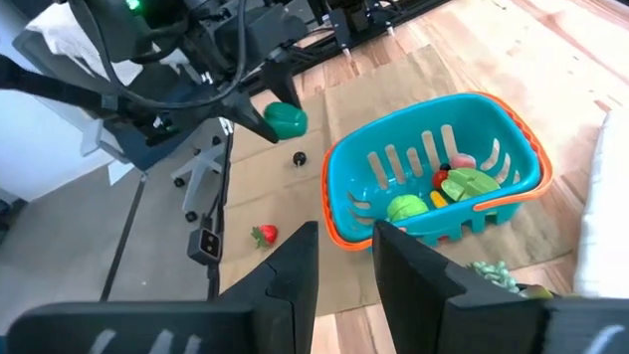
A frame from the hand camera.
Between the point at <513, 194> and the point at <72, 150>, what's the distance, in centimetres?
355.6
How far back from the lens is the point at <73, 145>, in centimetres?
289.6
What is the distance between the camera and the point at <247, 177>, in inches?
25.3
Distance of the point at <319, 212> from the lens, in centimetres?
51.3
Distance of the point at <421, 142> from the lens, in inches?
17.7
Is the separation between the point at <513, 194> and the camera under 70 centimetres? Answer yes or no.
Yes
